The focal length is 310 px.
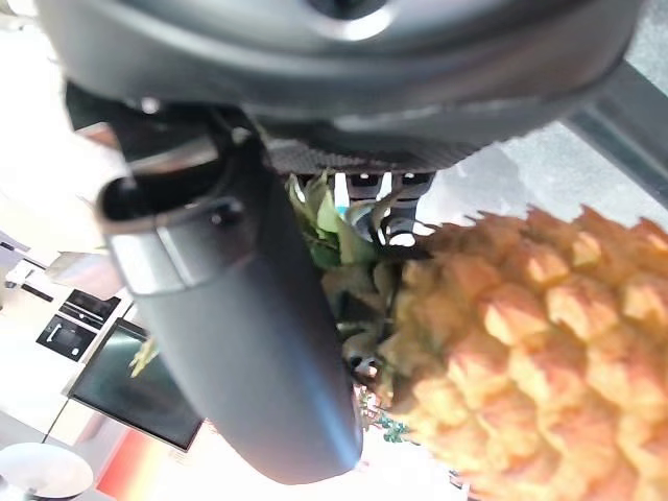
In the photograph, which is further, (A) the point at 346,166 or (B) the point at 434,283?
(B) the point at 434,283

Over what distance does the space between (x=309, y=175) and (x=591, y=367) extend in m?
0.105

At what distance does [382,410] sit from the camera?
10.1 cm

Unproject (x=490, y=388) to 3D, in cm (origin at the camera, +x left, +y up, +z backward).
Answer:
(-4.3, -3.5, -8.6)

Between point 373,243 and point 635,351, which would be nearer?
point 635,351

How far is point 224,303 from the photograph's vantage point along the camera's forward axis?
6.1 centimetres

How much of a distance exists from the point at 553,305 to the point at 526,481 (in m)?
0.046

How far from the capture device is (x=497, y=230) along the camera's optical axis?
0.102m

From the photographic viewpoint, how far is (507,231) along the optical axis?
10.2 cm

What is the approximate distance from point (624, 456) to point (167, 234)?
0.111m

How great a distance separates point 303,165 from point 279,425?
0.064 metres

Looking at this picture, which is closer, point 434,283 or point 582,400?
point 582,400

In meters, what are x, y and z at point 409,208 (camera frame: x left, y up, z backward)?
(-0.037, 0.024, -0.147)

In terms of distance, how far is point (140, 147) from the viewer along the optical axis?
5.1 cm

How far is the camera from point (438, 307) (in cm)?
9.8

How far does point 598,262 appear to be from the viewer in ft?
0.296

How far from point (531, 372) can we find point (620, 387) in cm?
1.8

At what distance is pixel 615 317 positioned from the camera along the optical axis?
7.9 cm

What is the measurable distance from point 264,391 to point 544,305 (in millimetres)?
78

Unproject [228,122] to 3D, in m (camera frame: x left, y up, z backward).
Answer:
(0.018, 0.024, -0.056)

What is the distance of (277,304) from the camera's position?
0.066m
